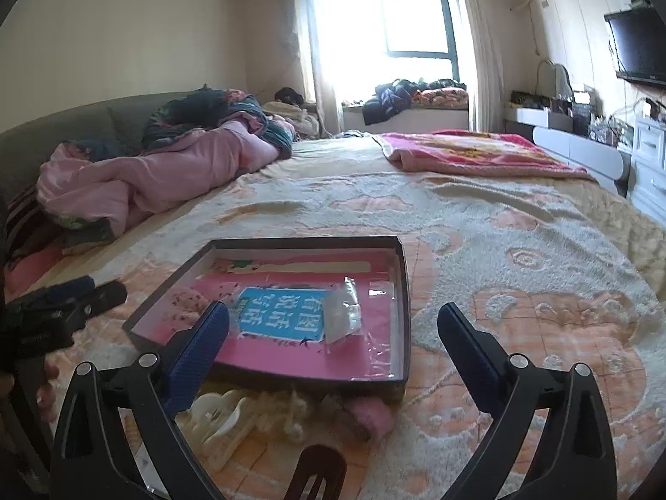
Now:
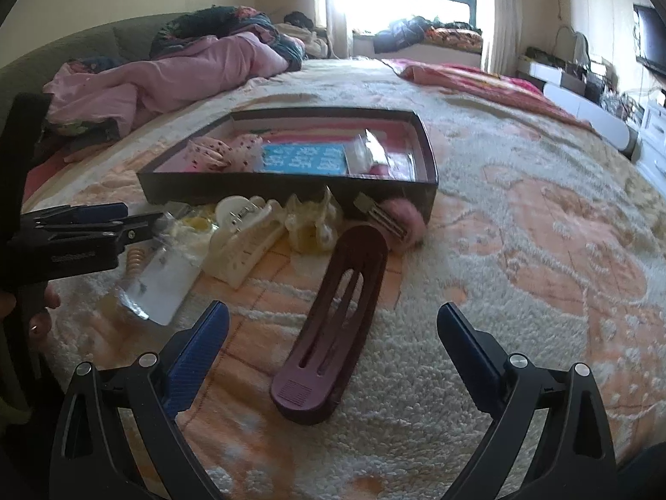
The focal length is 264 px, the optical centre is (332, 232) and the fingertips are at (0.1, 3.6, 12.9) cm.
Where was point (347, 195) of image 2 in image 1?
[317, 389]
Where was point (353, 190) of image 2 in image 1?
[320, 388]
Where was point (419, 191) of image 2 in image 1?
[386, 388]
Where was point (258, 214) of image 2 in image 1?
[229, 420]
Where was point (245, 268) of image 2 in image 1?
[226, 455]
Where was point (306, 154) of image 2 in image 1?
[285, 308]
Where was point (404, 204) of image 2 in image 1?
[368, 411]
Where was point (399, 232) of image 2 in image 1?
[364, 436]
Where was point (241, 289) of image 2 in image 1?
[224, 470]
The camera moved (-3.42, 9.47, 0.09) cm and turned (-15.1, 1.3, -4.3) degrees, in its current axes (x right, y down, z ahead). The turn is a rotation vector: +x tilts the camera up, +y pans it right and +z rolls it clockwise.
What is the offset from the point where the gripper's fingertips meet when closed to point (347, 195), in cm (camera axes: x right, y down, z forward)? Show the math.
Same point in image 1: (317, 389)
Lens distortion: too large to triangulate
Estimated depth ≈ 19.3 cm
Right of the camera = (x - centre x) × depth / focal length = (347 - 332) × 19.3 / 264 = 1.1 cm
Down from the camera = (y - centre y) × depth / focal length = (195 - 232) × 19.3 / 264 = -2.7 cm
Offset = (right, down, depth) - fingertips = (1.1, -2.7, 19.3) - (0.1, 3.6, 12.9) = (1.0, -6.3, 6.4) cm
Between the fingers? no
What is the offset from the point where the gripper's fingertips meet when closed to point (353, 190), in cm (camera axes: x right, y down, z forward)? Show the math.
Same point in image 1: (320, 388)
Lens distortion: too large to triangulate
Estimated depth ≈ 18.9 cm
Right of the camera = (x - centre x) × depth / focal length = (353 - 332) × 18.9 / 264 = 1.5 cm
Down from the camera = (y - centre y) × depth / focal length = (190 - 232) × 18.9 / 264 = -3.0 cm
Offset = (right, down, depth) - fingertips = (1.5, -3.0, 18.9) - (0.1, 3.6, 12.9) = (1.4, -6.6, 6.0) cm
Between the fingers? no
